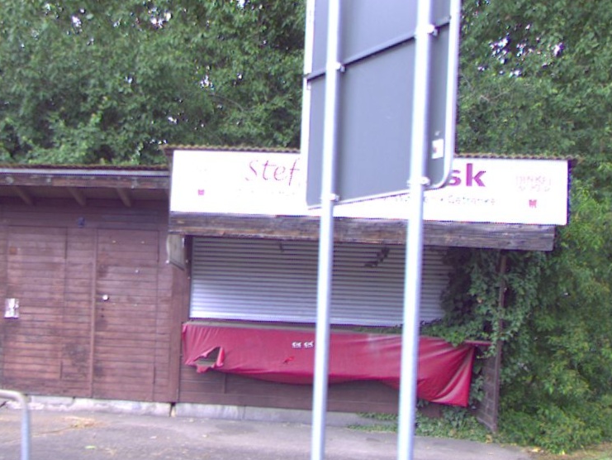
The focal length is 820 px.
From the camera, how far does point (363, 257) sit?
10.1m

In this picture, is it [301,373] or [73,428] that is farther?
[301,373]

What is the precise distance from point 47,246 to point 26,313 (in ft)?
2.73

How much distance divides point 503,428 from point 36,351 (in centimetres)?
555

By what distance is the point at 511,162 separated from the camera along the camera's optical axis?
336 inches

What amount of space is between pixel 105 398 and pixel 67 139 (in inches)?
156

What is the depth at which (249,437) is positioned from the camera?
862 centimetres

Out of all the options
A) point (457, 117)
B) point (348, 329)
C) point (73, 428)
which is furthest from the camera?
point (348, 329)

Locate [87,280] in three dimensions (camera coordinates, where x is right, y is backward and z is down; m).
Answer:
(-2.68, -9.83, 0.58)

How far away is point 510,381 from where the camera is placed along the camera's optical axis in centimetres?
1063

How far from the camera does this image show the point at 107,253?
32.4 ft

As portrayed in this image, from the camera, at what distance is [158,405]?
9726mm

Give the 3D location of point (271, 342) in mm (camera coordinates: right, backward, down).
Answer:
(-392, -9180, 1201)

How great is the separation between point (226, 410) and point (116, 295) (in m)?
1.90

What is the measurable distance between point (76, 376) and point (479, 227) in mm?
4897

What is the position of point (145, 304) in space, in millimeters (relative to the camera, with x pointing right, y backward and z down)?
(-1942, -9827, 850)

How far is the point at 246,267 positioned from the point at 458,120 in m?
5.92

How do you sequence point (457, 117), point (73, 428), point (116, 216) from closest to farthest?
1. point (457, 117)
2. point (73, 428)
3. point (116, 216)

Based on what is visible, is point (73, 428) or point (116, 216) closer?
point (73, 428)

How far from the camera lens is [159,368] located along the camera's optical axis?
9.75 m

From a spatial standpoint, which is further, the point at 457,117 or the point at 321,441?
the point at 321,441

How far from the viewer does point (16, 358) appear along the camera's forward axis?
380 inches

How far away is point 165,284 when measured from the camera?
388 inches
